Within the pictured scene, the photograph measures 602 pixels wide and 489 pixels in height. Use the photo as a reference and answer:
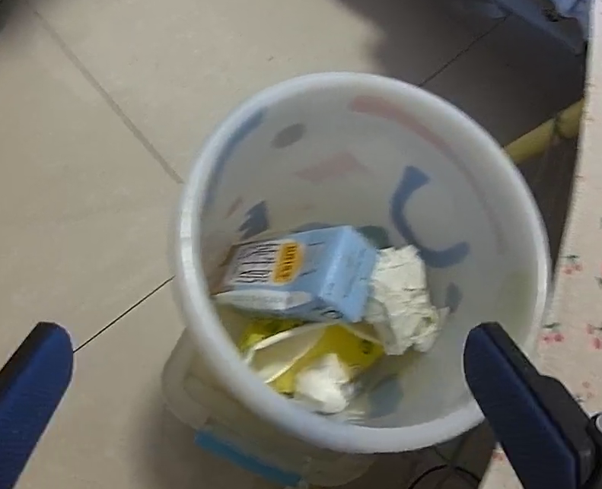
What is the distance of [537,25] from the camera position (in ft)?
2.621

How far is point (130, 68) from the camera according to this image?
58.8 centimetres

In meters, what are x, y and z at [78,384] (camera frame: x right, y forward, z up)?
(-0.225, 0.429, -0.149)

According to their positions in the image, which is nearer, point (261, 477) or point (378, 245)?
point (378, 245)

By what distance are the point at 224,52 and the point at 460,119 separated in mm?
477

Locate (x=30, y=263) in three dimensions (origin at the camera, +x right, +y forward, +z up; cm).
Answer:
(-30.1, 46.4, -2.7)

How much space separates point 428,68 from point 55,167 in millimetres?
567

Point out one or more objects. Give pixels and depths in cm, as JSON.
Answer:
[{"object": "white plastic waste bin", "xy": [363, 266], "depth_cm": 27.5}, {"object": "light-blue carton", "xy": [302, 277], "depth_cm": 27.9}, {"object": "crumpled white tissue", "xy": [405, 300], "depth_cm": 29.3}]

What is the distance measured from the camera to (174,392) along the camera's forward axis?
334mm

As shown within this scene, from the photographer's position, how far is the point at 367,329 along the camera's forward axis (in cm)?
31.9

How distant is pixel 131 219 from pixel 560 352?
1.484 feet

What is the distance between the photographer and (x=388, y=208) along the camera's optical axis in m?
0.329

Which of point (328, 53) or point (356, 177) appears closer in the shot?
point (356, 177)

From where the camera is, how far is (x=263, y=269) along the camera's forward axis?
1.014 feet

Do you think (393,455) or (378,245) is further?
(393,455)

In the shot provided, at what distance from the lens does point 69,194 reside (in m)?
0.504

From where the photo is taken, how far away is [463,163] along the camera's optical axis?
25.4 centimetres

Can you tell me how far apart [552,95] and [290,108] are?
70.7cm
